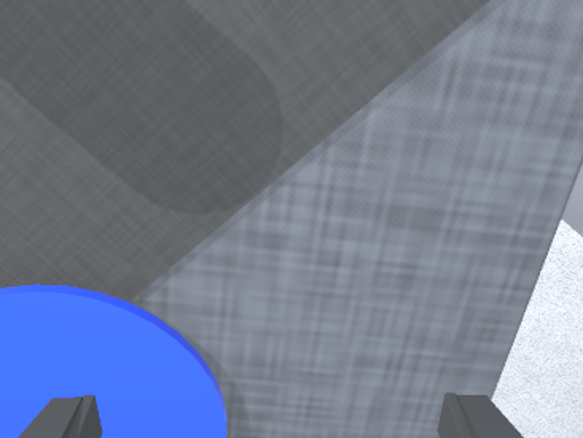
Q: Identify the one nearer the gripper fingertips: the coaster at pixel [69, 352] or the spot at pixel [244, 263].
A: the spot at pixel [244, 263]
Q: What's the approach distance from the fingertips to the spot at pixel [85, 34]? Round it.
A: around 0.06 meters
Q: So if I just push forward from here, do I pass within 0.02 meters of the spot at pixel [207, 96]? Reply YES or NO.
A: NO
